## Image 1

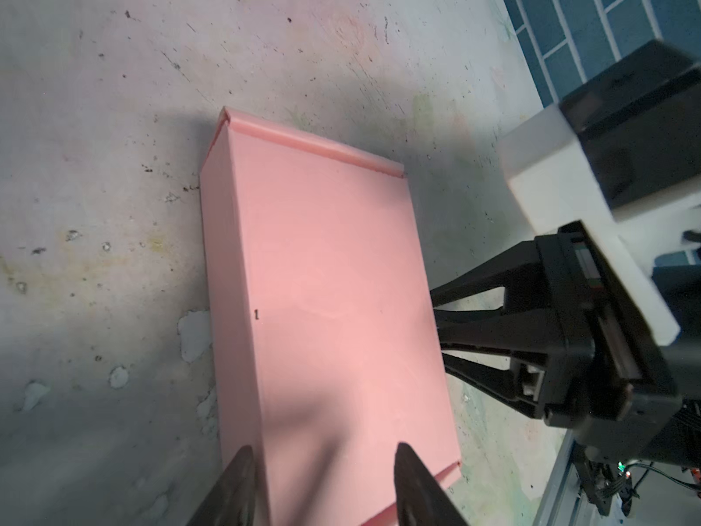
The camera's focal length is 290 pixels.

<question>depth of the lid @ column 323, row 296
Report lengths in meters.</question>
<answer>0.117 m</answer>
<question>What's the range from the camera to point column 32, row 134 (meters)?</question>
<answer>0.105 m</answer>
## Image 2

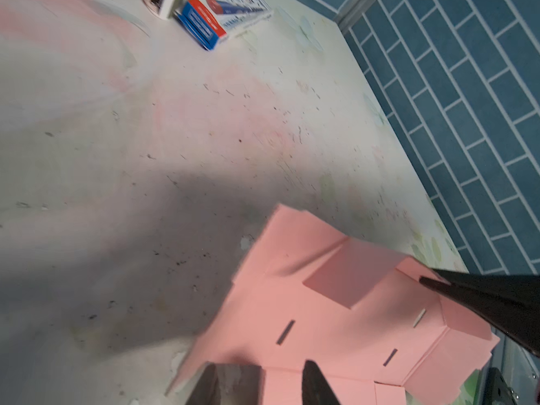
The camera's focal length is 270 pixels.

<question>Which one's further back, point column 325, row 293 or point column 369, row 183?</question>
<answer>point column 369, row 183</answer>
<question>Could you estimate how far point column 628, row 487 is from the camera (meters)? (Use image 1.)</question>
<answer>0.393 m</answer>
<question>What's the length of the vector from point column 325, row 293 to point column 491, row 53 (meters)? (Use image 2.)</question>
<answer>0.683 m</answer>
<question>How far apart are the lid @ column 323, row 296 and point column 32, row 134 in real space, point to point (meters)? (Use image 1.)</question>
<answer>0.125 m</answer>
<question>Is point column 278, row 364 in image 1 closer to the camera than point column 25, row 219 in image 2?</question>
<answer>yes</answer>
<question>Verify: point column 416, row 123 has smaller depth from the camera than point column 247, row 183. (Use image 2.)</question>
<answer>no</answer>
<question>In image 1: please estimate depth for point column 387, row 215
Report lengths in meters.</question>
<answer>0.156 m</answer>
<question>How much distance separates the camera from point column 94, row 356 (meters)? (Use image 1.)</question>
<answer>0.098 m</answer>
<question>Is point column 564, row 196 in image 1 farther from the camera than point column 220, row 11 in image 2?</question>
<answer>no</answer>
